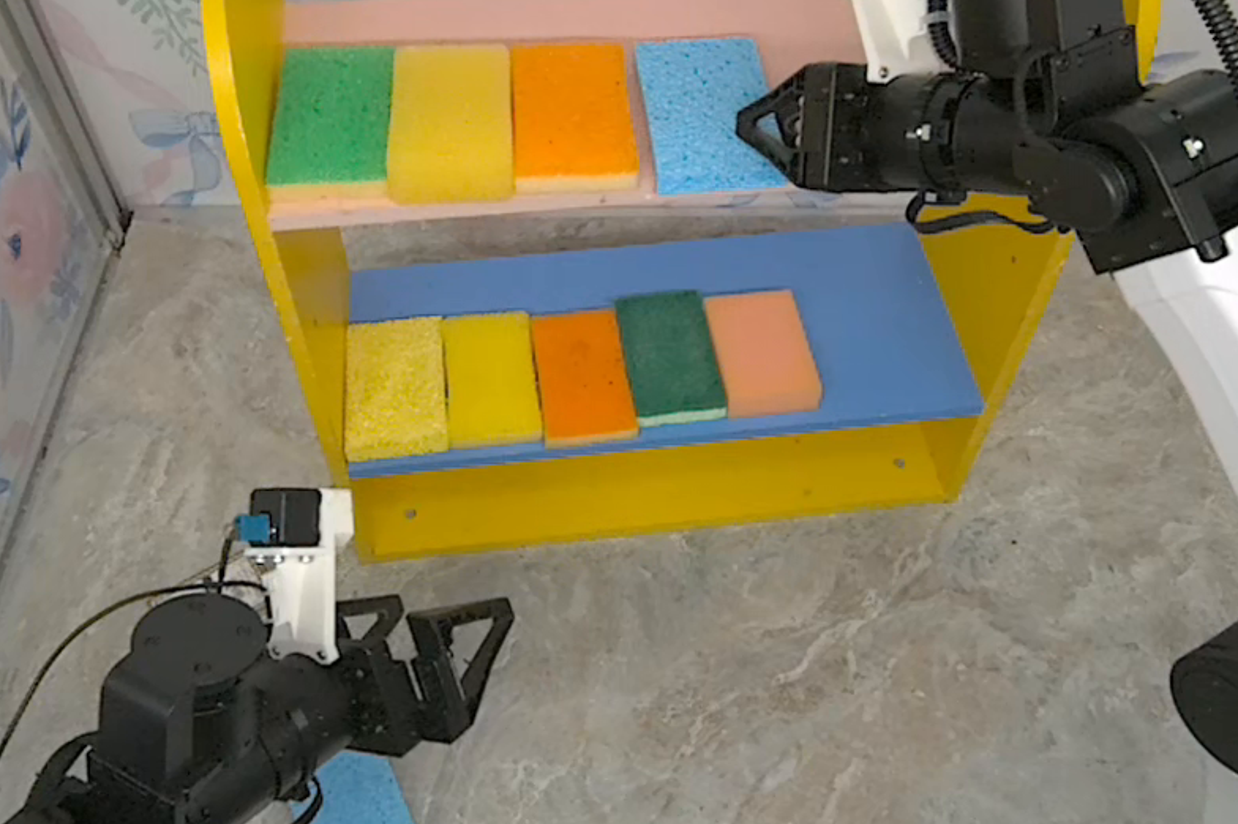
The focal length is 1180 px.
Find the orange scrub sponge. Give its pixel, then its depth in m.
(580, 367), 0.910 m
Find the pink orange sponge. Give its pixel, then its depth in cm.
(766, 362), 91.1 cm
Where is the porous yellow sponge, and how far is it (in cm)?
(395, 367), 91.1 cm
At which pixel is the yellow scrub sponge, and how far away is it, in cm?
(493, 359), 91.7 cm
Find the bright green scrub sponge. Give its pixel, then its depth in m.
(329, 114), 0.687 m
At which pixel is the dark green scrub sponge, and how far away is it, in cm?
(667, 338), 92.4 cm
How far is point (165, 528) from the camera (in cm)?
100.0
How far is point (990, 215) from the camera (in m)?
0.562
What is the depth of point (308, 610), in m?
0.616
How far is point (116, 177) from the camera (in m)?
1.220
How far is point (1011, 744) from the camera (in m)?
0.892
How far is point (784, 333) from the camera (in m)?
0.923
